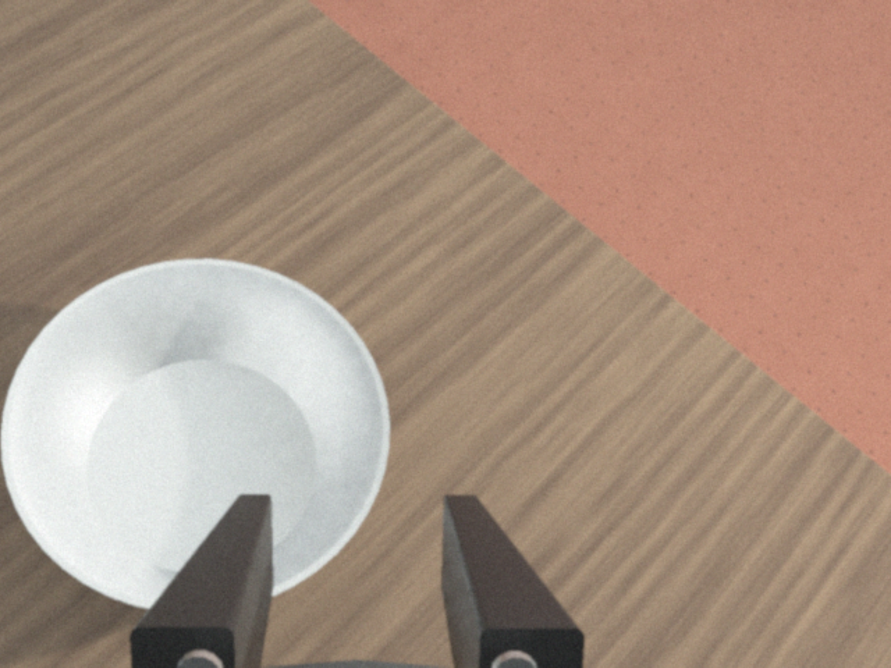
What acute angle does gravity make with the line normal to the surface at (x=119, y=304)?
About 70°.
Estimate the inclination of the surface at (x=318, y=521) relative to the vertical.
About 36°.
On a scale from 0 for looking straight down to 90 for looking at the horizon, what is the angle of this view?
About 31°.
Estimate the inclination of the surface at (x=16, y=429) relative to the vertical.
About 14°.
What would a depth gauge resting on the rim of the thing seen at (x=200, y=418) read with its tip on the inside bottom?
About 3.0 cm.
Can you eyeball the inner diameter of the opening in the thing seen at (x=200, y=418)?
About 9.8 cm.
